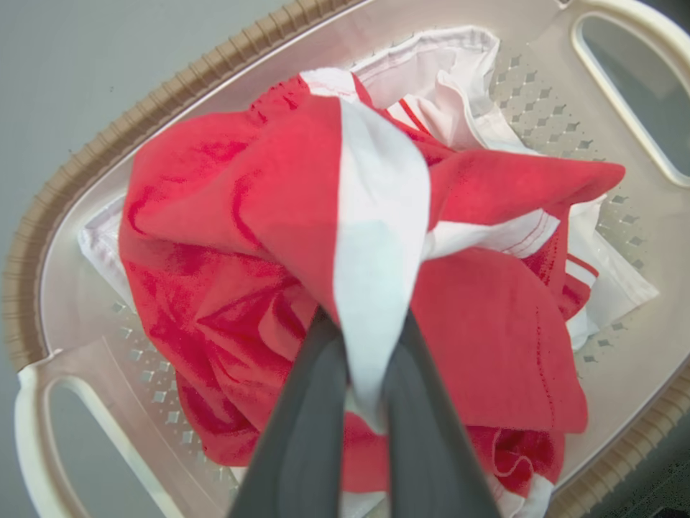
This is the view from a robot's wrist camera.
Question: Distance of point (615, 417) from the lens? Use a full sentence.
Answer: From where the picture was taken, point (615, 417) is about 152 mm away.

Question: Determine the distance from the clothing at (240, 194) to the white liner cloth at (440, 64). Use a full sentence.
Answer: Taking depth into account, the clothing at (240, 194) and the white liner cloth at (440, 64) are 166 mm apart.

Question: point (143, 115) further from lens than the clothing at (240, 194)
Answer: Yes.

